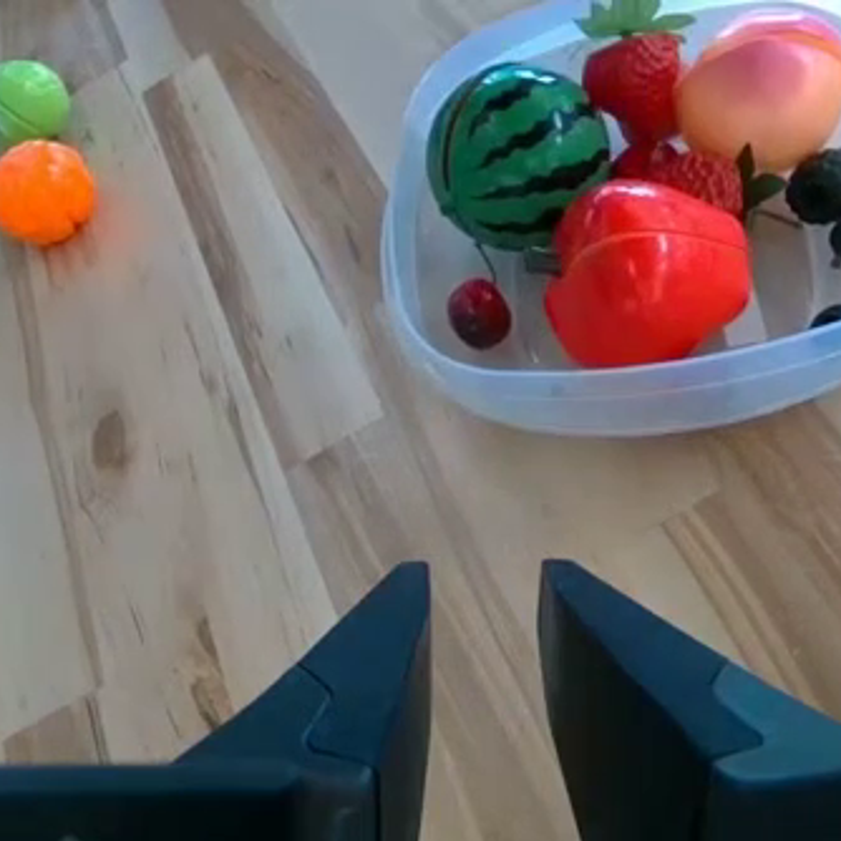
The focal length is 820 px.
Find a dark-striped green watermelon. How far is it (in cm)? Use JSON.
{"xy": [519, 152], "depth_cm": 27.6}
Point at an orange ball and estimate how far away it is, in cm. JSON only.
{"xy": [39, 180], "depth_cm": 41.4}
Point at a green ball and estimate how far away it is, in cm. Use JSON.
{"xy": [23, 96], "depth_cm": 46.0}
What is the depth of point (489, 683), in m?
0.249
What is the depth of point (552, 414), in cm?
25.5
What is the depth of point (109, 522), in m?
0.327
